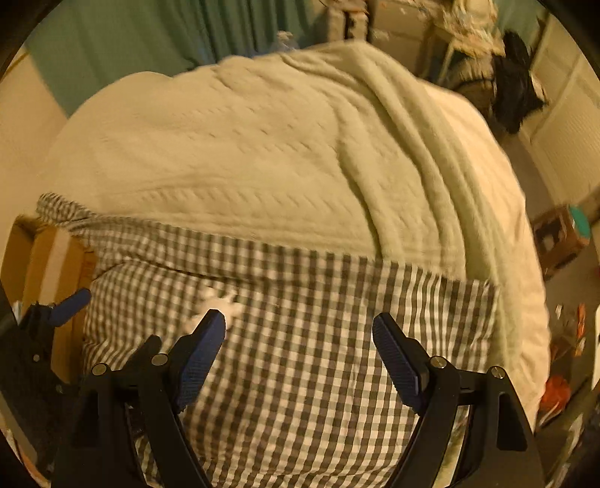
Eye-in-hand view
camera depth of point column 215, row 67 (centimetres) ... 41.1
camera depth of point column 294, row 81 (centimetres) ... 35.9
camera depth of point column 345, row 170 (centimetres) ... 28.0
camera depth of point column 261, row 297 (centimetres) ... 25.5
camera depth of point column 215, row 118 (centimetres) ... 34.1
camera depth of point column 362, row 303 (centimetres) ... 23.2
